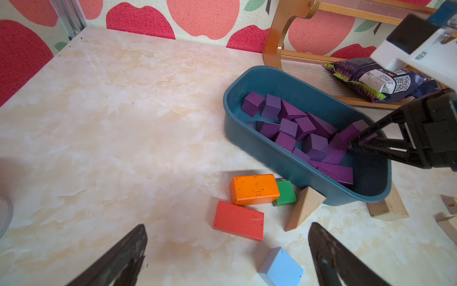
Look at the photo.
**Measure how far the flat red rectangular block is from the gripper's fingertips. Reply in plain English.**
Distance is 10.7 cm.

